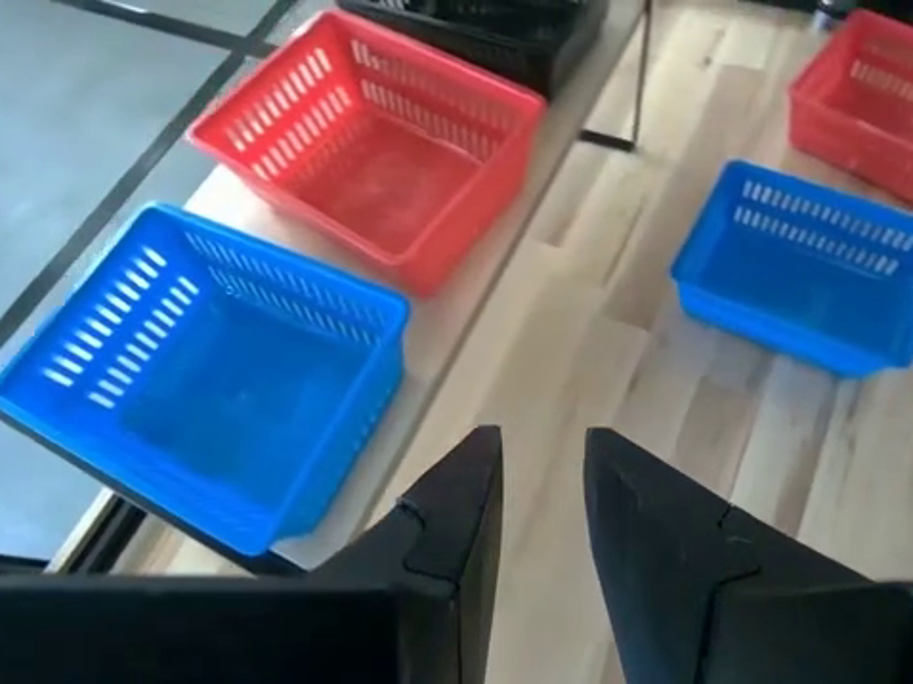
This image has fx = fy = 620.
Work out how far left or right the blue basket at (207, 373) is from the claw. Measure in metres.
0.161 m left
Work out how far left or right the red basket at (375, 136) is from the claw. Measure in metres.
0.085 m left
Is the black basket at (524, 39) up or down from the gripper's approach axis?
Up
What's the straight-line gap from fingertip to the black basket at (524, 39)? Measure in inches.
Roughly 11.9 in
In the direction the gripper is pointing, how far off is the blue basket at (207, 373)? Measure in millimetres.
Roughly 198 mm
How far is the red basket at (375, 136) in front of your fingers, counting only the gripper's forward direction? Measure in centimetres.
Roughly 29.9 cm
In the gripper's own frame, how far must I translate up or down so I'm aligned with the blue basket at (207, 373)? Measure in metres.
0.065 m down
